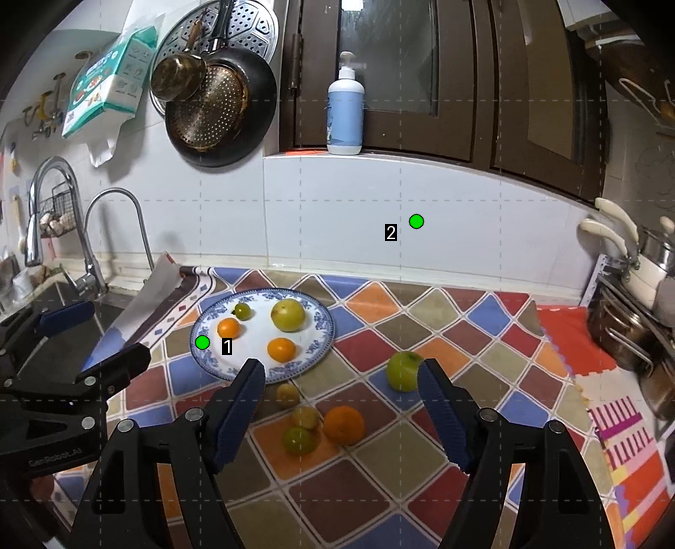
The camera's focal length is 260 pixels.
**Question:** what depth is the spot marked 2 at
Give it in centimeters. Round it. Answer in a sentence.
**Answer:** Relative to the camera, the spot marked 2 sits at a depth of 41 centimetres.

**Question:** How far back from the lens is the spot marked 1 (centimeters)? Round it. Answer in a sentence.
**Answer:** The z-distance from the camera to the spot marked 1 is 33 centimetres.

